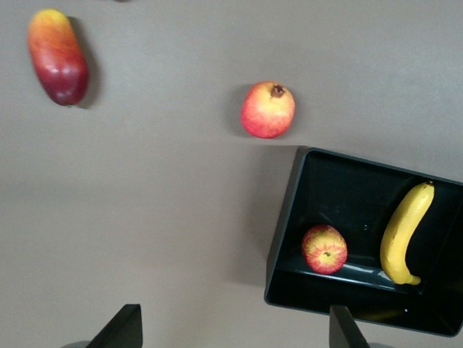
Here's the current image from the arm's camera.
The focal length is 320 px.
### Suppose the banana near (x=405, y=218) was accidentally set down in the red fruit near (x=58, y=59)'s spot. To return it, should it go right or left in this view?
right

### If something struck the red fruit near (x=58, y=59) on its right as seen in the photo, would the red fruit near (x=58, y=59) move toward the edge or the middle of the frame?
the edge

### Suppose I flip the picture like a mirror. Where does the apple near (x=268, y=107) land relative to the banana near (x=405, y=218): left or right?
right

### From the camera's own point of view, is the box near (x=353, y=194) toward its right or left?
right

